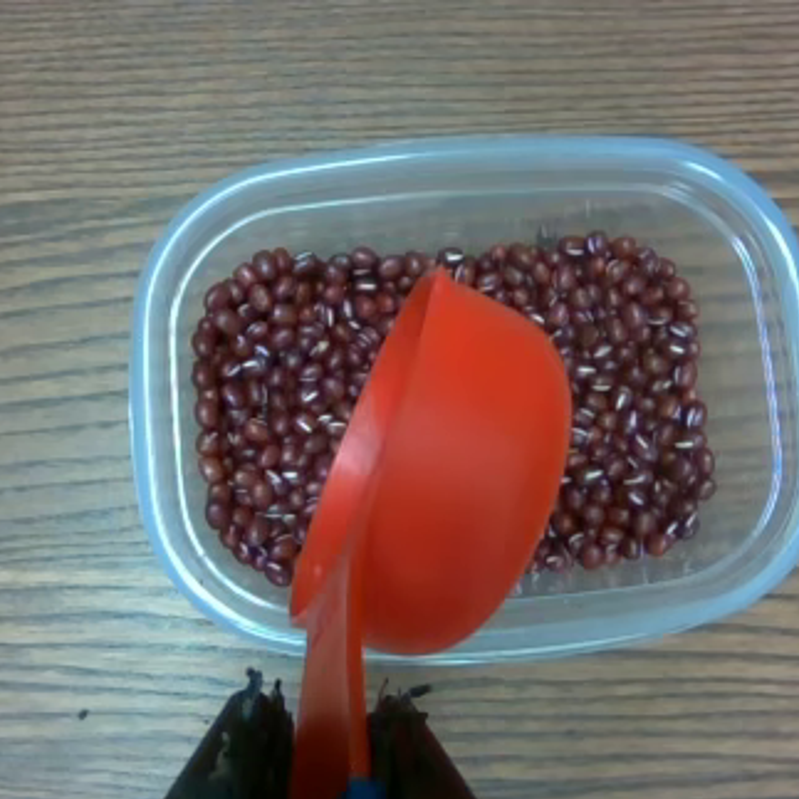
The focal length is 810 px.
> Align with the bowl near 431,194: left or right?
The side of the gripper that the bowl near 431,194 is on is the right.
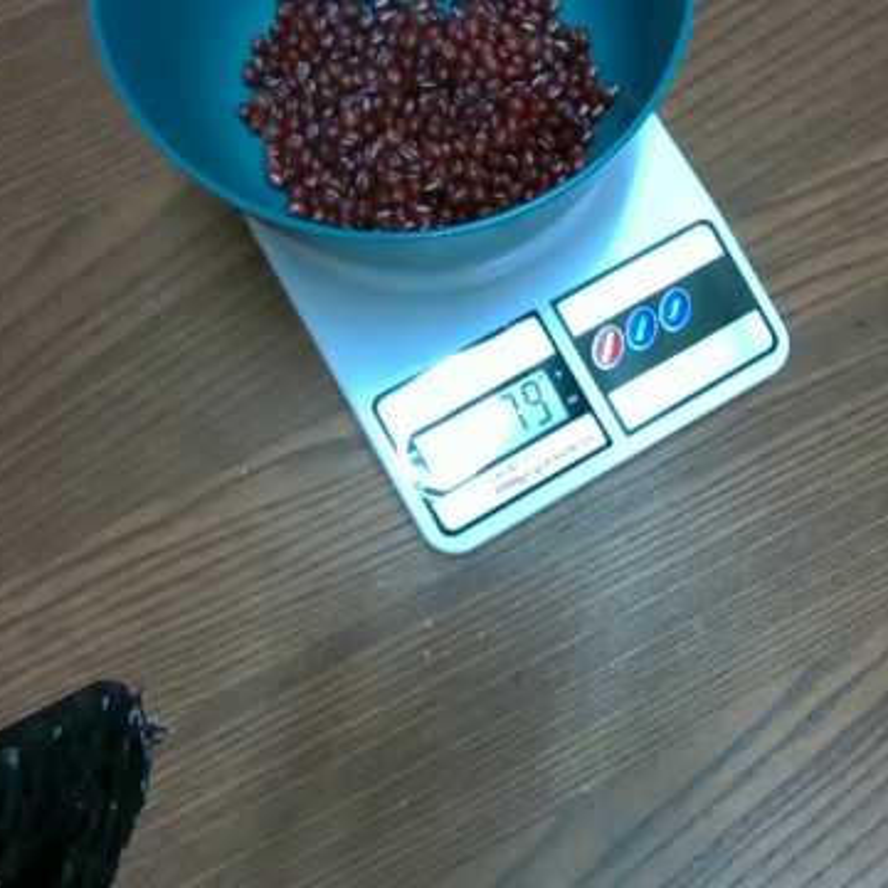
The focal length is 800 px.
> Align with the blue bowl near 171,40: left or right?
The side of the gripper that the blue bowl near 171,40 is on is the left.
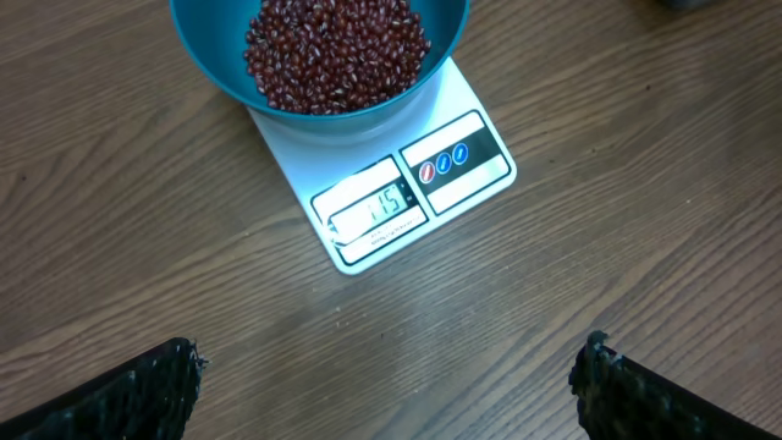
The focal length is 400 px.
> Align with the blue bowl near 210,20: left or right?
The side of the gripper that the blue bowl near 210,20 is on is the left.
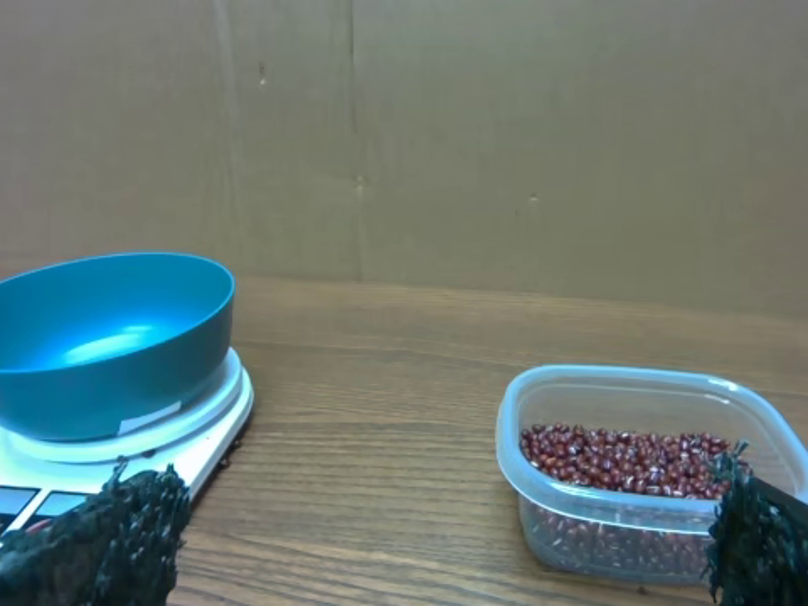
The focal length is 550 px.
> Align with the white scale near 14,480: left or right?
The side of the gripper that the white scale near 14,480 is on is the left.
